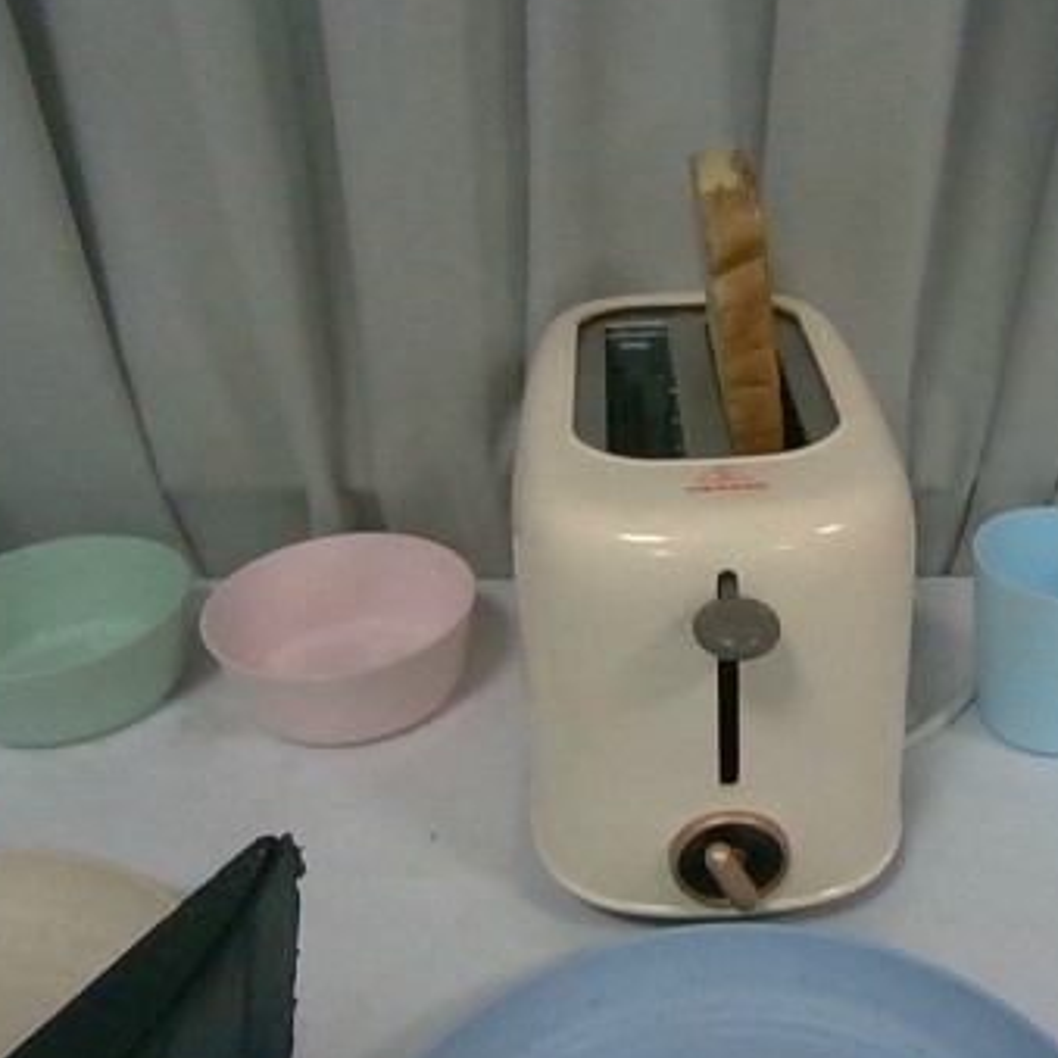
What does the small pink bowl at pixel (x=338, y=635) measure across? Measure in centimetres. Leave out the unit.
10.8
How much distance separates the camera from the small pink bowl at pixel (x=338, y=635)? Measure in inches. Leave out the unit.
22.5
